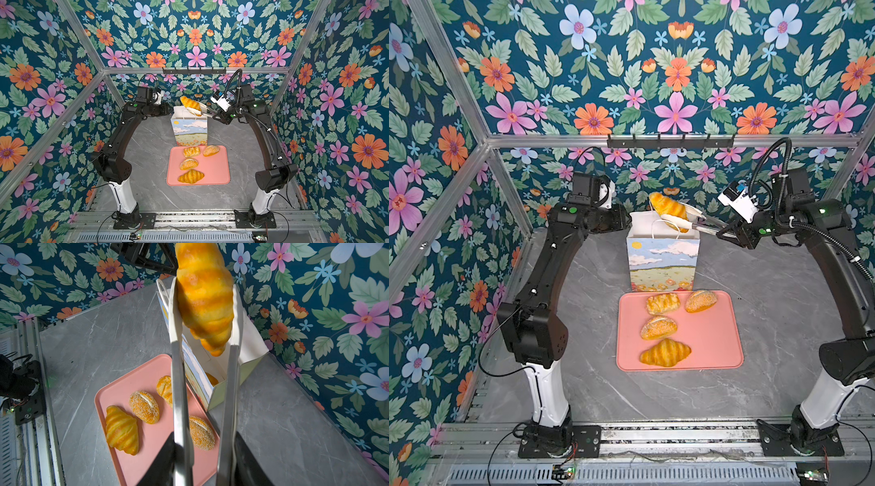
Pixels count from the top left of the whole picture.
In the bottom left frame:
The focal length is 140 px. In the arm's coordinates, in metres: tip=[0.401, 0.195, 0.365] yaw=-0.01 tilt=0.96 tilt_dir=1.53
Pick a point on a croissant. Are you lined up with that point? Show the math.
Croissant: pixel (204, 295)
Spot straight below the gripper: (197, 439)
Error right in the picture ≈ 0.001 m
Error up in the picture ≈ 0.096 m
Picture right, in the arm's axes = (cos(yaw), sin(yaw)) = (cos(-0.01), sin(-0.01)) = (1.000, -0.010)
Picture up, in the arm's axes = (-sin(yaw), cos(yaw)) = (0.010, 1.000)
Move = error right * picture right + error up * picture up = 0.001 * (1.000, -0.010) + 0.096 * (0.010, 1.000) = (0.002, 0.096) m
Goal = tip + move = (0.401, 0.195) + (0.002, 0.096) = (0.403, 0.291) m
Length of the move = sqrt(0.002^2 + 0.096^2) = 0.096 m
Lined up (within 0.02 m)? 0.096 >= 0.02, so no
